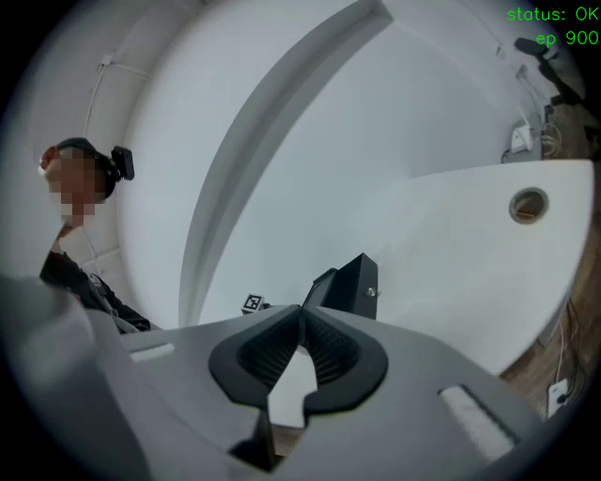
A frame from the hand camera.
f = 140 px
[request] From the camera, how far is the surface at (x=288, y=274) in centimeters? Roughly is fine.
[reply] 73 cm.
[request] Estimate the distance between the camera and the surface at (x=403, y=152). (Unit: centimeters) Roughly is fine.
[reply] 47 cm.
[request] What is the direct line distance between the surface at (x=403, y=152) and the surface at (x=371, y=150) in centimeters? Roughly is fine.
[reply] 14 cm.
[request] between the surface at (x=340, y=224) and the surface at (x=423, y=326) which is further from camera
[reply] The surface at (x=340, y=224).
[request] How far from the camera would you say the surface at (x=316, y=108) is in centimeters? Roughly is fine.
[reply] 50 cm.
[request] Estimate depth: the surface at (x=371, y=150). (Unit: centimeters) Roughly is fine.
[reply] 50 cm.
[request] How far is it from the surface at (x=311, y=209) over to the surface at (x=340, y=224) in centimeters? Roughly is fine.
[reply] 14 cm.
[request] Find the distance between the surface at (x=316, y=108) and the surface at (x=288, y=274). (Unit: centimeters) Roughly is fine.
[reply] 81 cm.
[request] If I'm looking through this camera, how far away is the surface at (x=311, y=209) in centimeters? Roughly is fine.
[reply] 62 cm.
